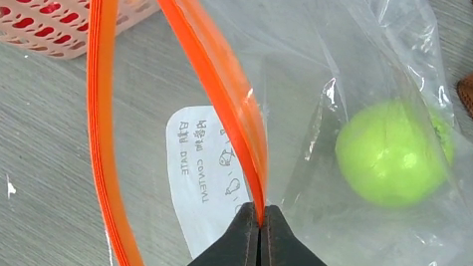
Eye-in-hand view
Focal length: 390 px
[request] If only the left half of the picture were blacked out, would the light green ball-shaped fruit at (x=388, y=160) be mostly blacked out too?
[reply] no
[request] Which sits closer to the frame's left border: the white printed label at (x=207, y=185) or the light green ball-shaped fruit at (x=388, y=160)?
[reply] the white printed label
